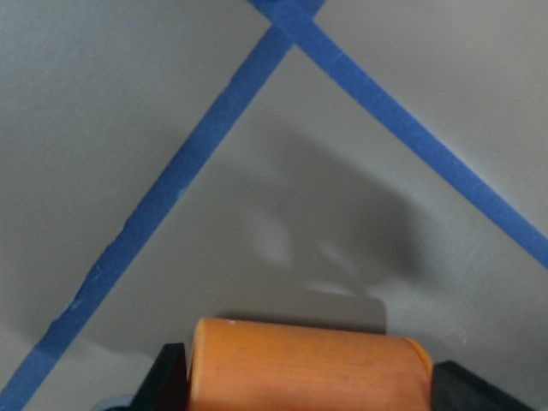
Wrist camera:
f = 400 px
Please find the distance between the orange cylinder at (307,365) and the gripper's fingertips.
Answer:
Approx. 3.0 cm
